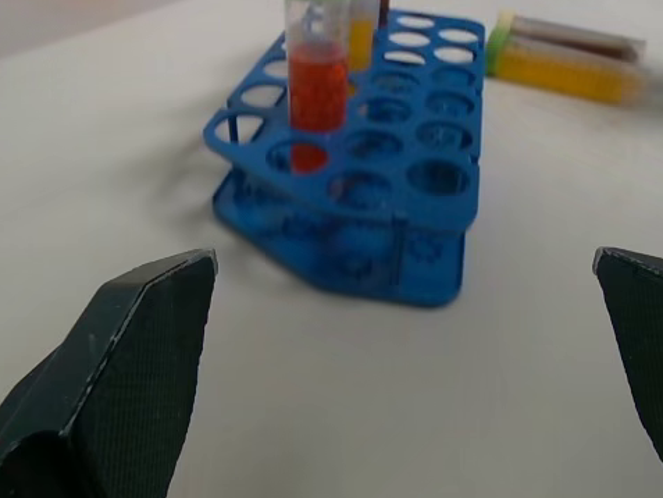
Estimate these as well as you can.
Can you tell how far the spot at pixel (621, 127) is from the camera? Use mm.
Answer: About 365 millimetres from the camera.
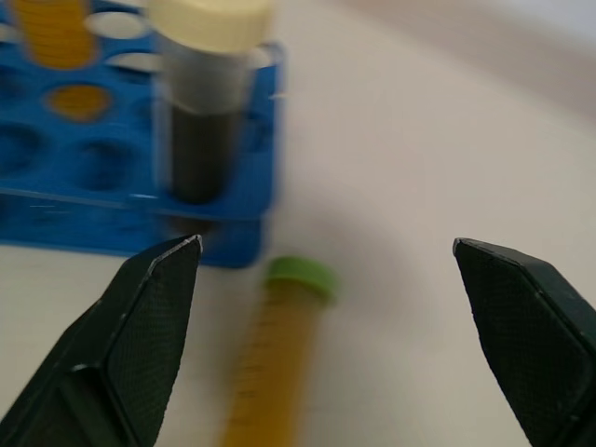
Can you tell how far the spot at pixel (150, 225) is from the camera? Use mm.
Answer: About 168 millimetres from the camera.
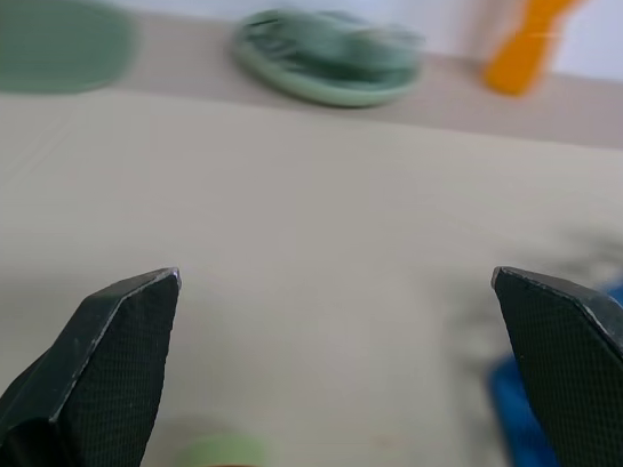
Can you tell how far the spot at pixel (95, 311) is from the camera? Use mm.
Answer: About 70 millimetres from the camera.
